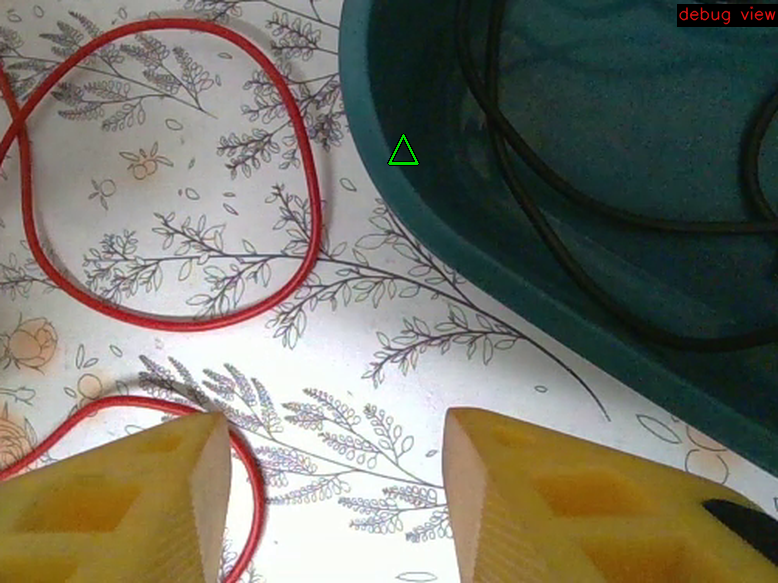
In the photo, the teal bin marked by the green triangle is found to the right of the gripper.
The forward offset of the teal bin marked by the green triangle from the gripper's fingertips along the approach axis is 0.040m.
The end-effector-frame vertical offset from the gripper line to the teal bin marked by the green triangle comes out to 0.033m up.
